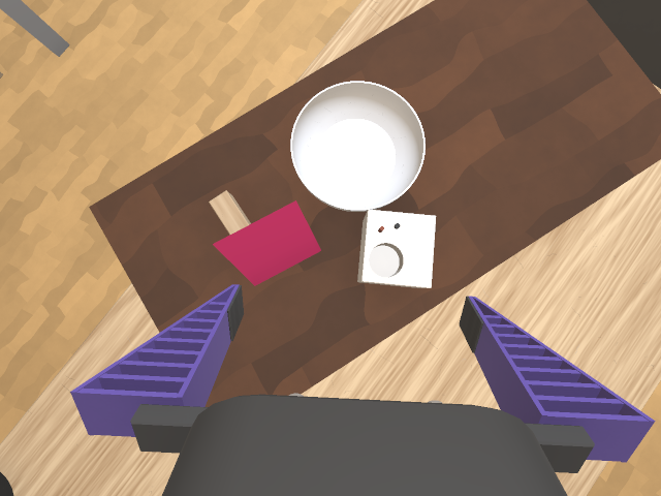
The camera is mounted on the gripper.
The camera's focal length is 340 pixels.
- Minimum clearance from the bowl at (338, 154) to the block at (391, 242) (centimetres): 0.4
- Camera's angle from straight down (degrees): 6
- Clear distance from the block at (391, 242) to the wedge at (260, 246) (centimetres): 4.6
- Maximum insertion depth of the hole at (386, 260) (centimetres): 2.2
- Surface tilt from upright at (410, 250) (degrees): 90
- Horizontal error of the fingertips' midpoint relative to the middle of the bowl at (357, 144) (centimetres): 16.7
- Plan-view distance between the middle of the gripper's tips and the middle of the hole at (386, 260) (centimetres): 5.6
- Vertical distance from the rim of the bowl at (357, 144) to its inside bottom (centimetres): 3.7
